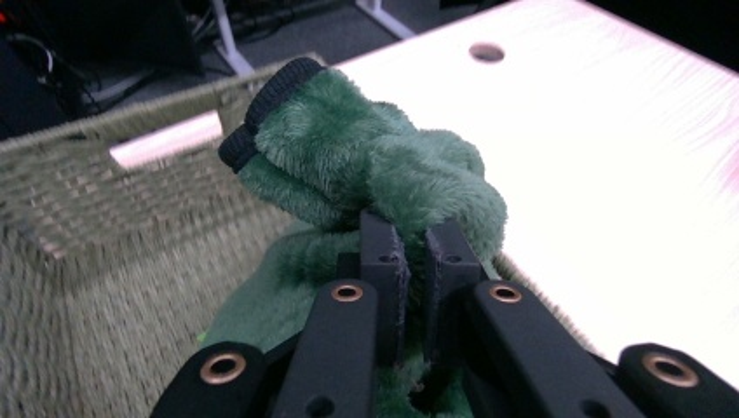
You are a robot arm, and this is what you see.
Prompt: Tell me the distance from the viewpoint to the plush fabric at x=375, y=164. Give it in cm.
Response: 11.2 cm

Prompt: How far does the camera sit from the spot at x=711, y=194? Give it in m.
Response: 0.382 m

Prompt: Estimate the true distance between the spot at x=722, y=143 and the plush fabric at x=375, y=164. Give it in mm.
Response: 514 mm

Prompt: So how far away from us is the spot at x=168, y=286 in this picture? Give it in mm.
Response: 304 mm

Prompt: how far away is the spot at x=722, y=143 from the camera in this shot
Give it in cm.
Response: 42.7 cm

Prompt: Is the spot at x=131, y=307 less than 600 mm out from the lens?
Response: Yes

